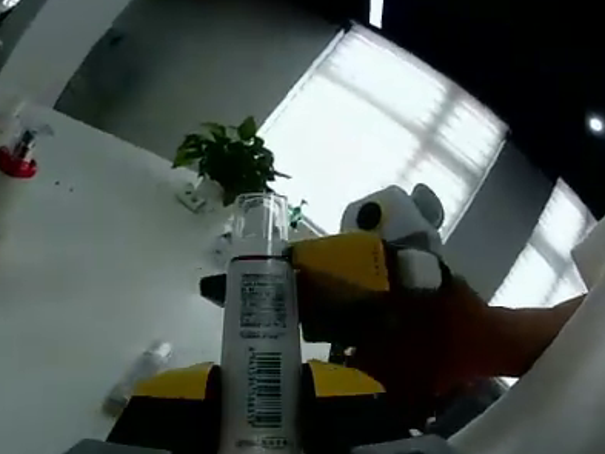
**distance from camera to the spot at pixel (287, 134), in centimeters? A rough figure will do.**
256 centimeters

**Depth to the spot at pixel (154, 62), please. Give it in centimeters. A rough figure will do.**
263 centimeters

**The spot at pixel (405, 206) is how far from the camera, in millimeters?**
224 millimeters

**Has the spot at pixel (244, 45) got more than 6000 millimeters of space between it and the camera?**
no

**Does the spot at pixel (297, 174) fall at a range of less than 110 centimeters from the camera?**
no

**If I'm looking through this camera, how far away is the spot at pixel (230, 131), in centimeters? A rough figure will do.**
121 centimeters

